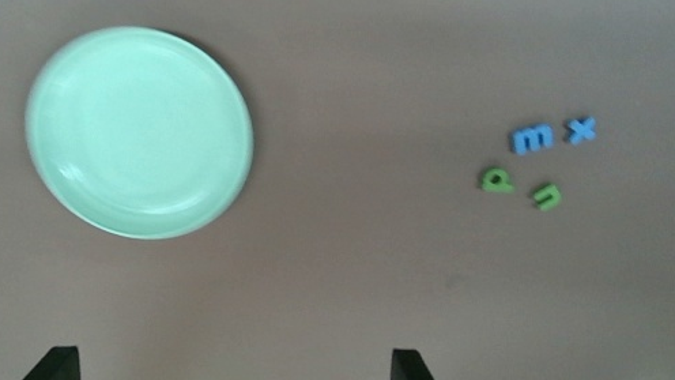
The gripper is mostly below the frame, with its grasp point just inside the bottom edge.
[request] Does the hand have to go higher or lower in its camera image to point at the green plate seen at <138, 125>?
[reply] up
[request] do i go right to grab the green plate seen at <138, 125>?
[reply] nope
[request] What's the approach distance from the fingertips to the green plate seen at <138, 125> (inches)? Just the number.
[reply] 13.6
